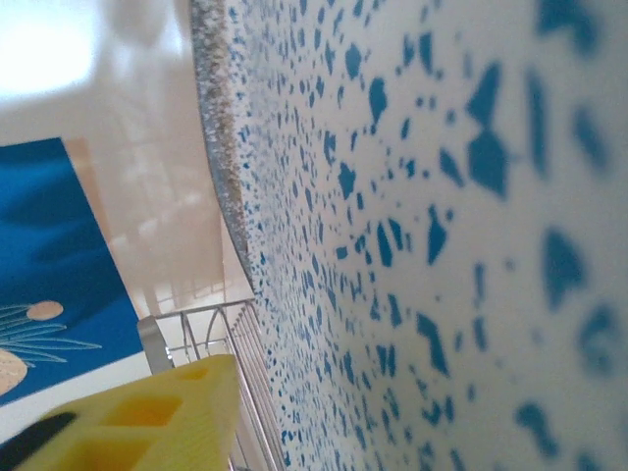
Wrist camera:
Which of these two is further from the camera: pixel (71, 186), the plate at (213, 88)?
=> Pixel (71, 186).
Find the distance between pixel (184, 371) and the camera.
=> 8 cm.
Of pixel (205, 196) and pixel (20, 402), is the latter farther from the camera? Write 1 for yes and 0 for no.
=> 1
Give the 3D distance separating pixel (184, 371) and the plate at (213, 88).
=> 19 cm.
Pick the nearer of pixel (126, 325) and pixel (51, 238).
=> Pixel (51, 238).
Pixel (51, 238) from pixel (205, 196), distance?
=> 16 cm.
Could you check if pixel (38, 168) is closer to the camera than 20 cm? Write 1 for yes and 0 for no.
=> 0
